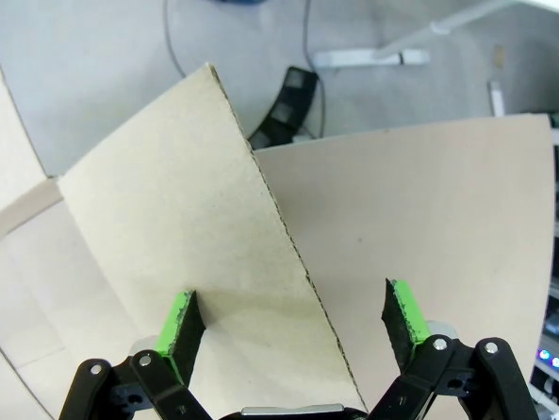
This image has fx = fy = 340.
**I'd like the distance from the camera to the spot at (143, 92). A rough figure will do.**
38 in, roughly.

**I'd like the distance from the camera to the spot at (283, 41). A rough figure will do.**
40 in, roughly.

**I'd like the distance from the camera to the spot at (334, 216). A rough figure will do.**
9 in, roughly.

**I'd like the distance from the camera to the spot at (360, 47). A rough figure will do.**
42 in, roughly.

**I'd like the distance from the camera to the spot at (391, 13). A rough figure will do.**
42 in, roughly.

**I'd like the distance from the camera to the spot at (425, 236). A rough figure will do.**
10 in, roughly.

